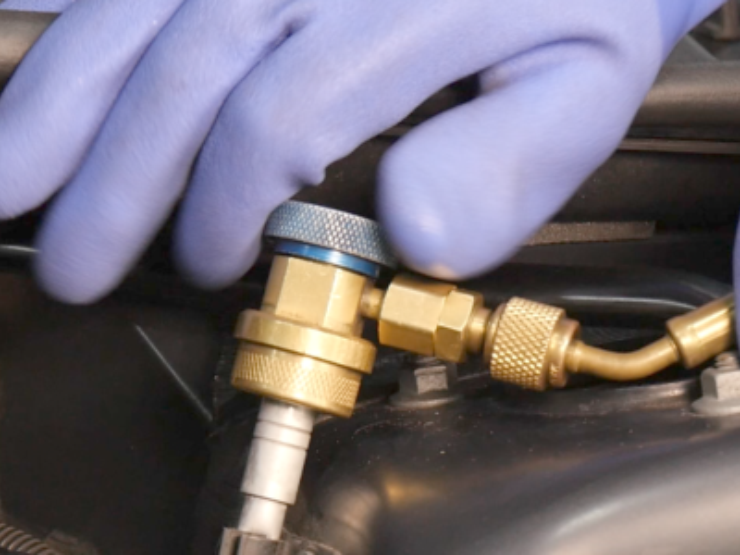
If you measured straight from the silver metal tube at <274, 467> to the brass fitting at <533, 335> with a ruler, what would you get (centimeters)?
Answer:
4.9 centimetres
What is the distance between the camera and the silver metal tube (centimeters)?
Answer:
28.1 centimetres
how far is the hex nut at <731, 393> from the spot at pixel <178, 176> in real life
(Unit: centimeters)
Answer:
10.3 centimetres
